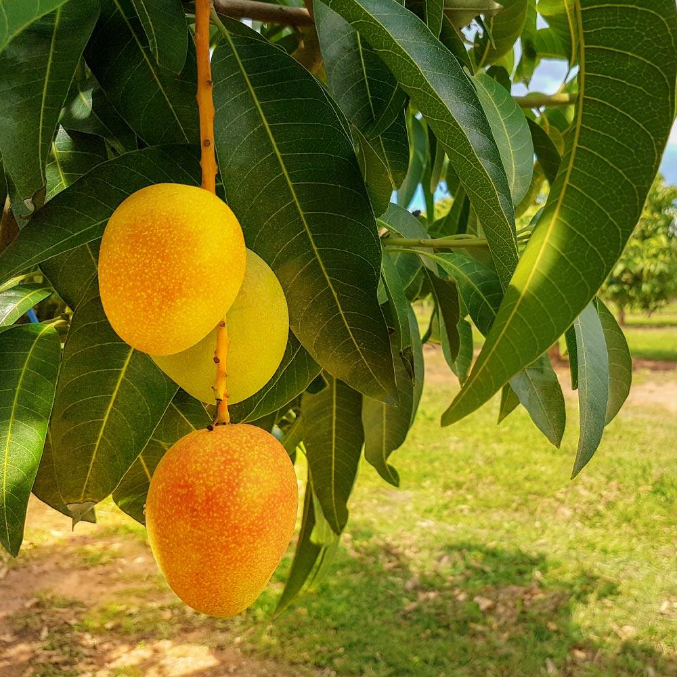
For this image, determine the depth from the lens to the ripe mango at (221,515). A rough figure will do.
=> Maybe 59 centimeters.
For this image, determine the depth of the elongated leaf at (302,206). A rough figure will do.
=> Maybe 72 centimeters.
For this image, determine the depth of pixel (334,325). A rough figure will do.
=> Maybe 72 centimeters.
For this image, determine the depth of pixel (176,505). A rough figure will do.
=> Maybe 59 centimeters.
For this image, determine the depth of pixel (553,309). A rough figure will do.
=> Maybe 56 centimeters.
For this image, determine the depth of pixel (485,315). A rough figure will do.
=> Maybe 91 centimeters.
